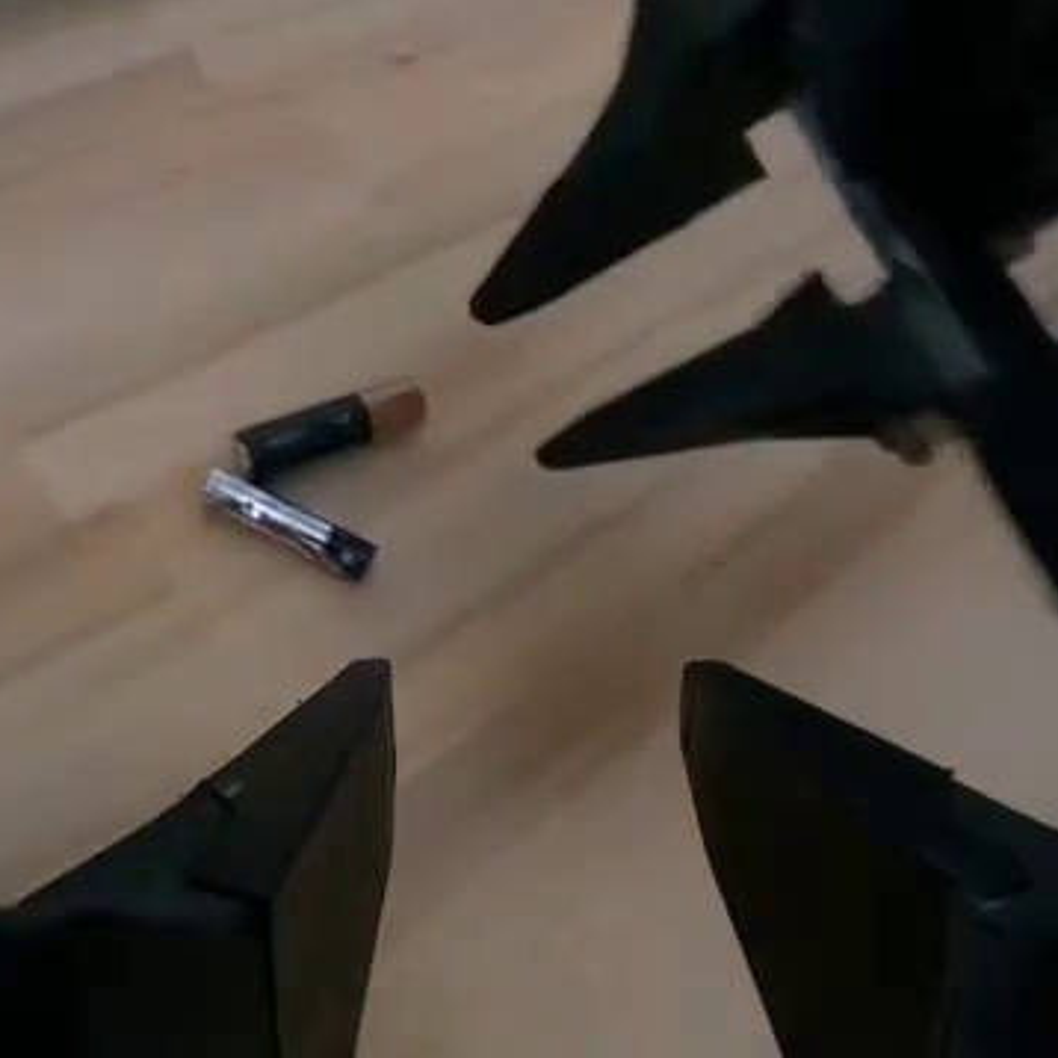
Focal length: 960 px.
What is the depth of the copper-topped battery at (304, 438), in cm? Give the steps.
Actual span ≈ 5.1 cm
Edge pixels: (238, 461), (423, 398)
Span in pixels = √((423 - 238)² + (461 - 398)²) = 195 px
Distance from the camera = focal length · actual span / span in pixels = 960 · 5.1 / 195 = 25.1 cm
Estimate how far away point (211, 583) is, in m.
0.222
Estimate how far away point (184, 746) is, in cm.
20.7
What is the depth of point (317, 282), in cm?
26.3
